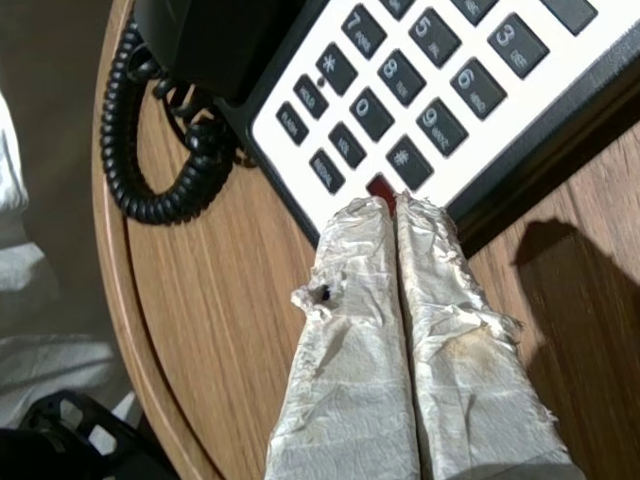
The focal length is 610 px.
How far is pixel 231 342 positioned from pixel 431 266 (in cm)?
19.5

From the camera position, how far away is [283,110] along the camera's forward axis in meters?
0.21

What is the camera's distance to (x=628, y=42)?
14.1 cm

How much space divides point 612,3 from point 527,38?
0.02 metres

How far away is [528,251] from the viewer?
203mm

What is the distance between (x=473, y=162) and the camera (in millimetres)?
170

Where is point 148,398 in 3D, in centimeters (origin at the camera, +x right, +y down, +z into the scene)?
(-8.7, 8.0, 30.8)

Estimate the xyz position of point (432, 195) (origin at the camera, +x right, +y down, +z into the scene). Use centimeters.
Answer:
(3.3, -1.3, 18.0)

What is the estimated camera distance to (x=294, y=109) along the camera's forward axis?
0.689 ft

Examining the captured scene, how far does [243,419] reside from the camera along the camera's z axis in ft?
0.92

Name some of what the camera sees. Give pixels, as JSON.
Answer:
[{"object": "red key", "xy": [381, 186]}]

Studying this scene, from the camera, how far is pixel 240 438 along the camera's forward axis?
281mm

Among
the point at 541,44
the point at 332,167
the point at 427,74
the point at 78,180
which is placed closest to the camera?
the point at 541,44

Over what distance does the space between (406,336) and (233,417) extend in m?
0.21

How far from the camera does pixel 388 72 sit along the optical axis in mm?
182

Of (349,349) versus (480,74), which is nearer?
(349,349)

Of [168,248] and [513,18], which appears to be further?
[168,248]

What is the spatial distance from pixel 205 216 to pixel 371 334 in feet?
0.68
